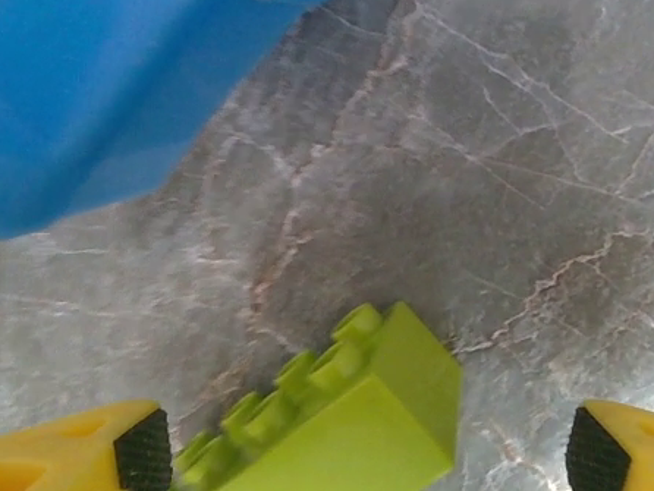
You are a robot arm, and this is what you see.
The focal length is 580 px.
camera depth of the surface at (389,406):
0.086 metres
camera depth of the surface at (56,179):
0.061 metres
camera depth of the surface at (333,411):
0.089 metres
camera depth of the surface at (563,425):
0.112 metres
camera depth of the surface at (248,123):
0.112 metres
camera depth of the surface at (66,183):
0.063 metres
